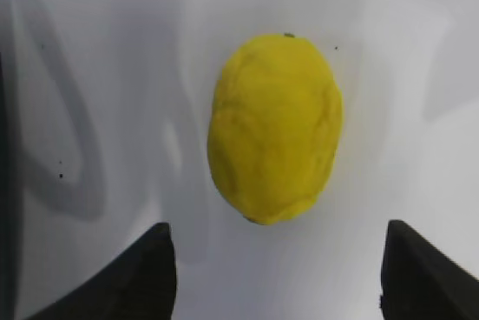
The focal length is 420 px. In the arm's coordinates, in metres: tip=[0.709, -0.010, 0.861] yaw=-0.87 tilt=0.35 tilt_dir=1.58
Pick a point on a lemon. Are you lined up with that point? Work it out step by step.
Lemon: at (275, 129)
Spot straight below the gripper: (299, 212)
Error right in the image ≈ -0.006 m
Error up in the image ≈ 0.031 m
Image right, in the arm's axes = (cos(yaw), sin(yaw)) = (cos(-0.87), sin(-0.87)) = (0.645, -0.764)
Image up, in the arm's axes = (-sin(yaw), cos(yaw)) = (0.764, 0.645)
Move = error right · image right + error up · image up = -0.006 · (0.645, -0.764) + 0.031 · (0.764, 0.645) = (0.020, 0.025) m
New position = tip + move = (0.709, -0.010) + (0.020, 0.025) = (0.729, 0.015) m
Distance to move = √(0.020² + 0.025²) = 0.032 m
Lined up (within 0.02 m)? 0.032 ≥ 0.02, so no
